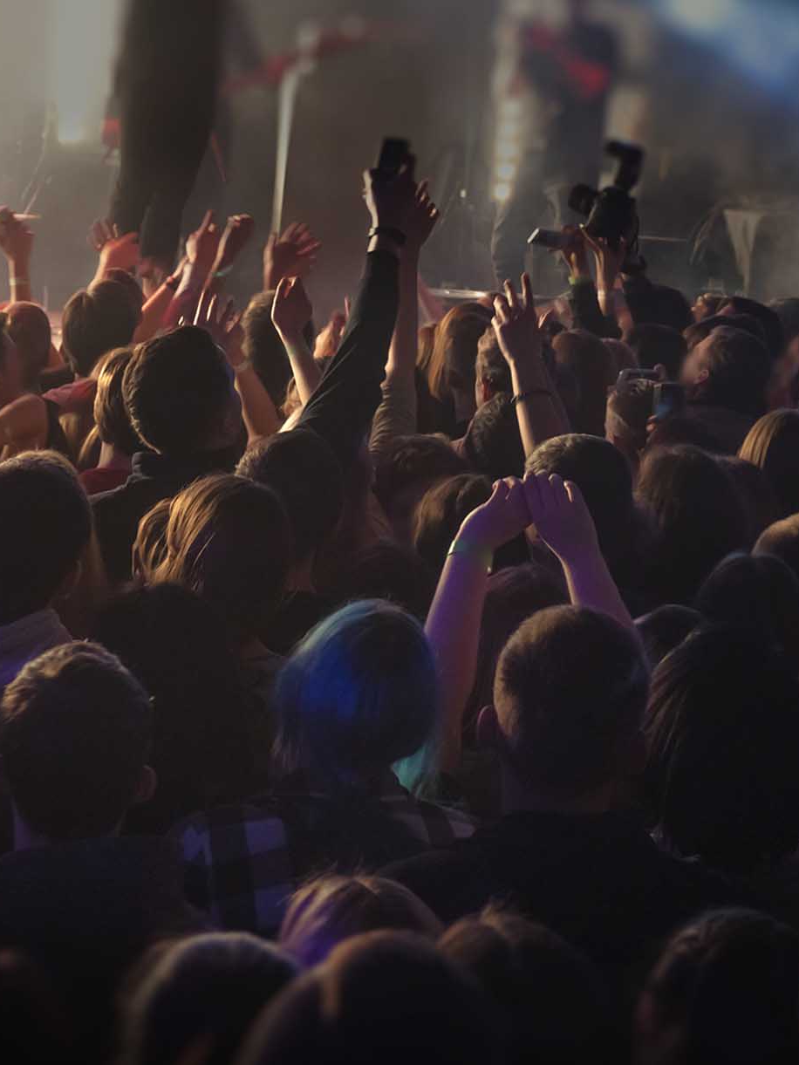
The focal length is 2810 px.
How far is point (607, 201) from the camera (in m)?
7.230
